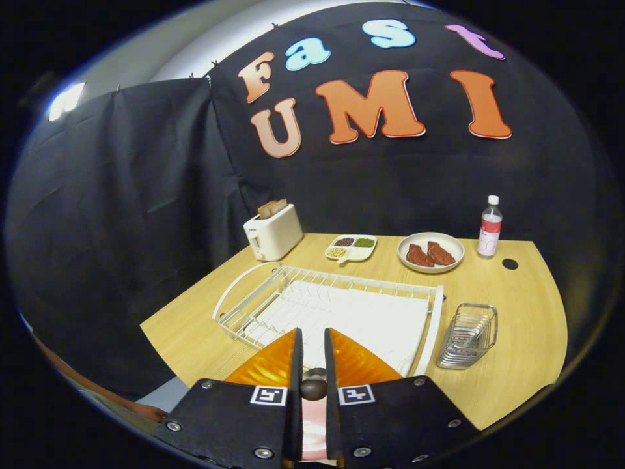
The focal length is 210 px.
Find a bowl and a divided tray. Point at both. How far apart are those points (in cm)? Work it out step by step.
Bowl: pixel (430, 252), depth ≈ 54.5 cm
Divided tray: pixel (350, 247), depth ≈ 68.2 cm
Offset in the image plane ≈ 21.4 cm
Depth offset = 68.2 - 54.5 = 13.7 cm
Straight-line distance = √(offset in the image plane² + depth offset²) = √(21.4² + 13.7²) = 25.4 cm
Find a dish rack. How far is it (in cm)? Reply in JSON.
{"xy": [331, 306], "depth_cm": 45.7}
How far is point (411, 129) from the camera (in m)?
0.53
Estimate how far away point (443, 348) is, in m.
0.25
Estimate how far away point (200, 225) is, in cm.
103.4
